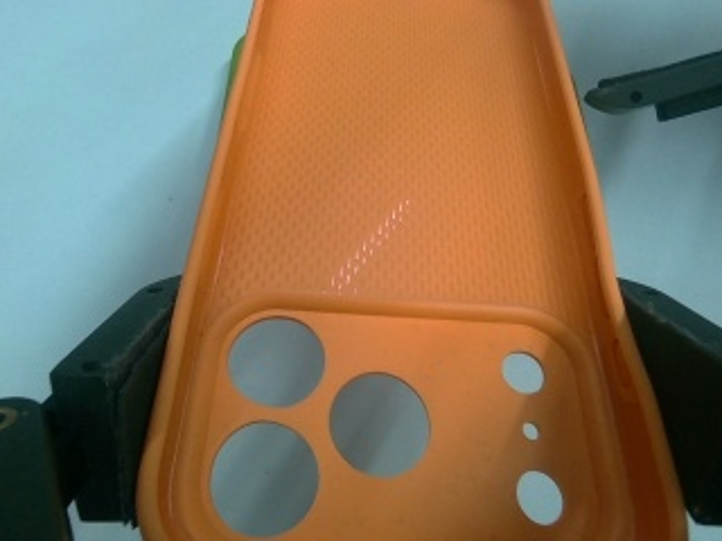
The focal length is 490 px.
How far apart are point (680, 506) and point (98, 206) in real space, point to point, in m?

0.189 m

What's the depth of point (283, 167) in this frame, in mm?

94 mm

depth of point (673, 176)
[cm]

21.9 cm

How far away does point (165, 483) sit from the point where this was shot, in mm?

66 mm

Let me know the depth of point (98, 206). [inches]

7.1 in

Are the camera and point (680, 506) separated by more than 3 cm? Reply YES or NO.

YES

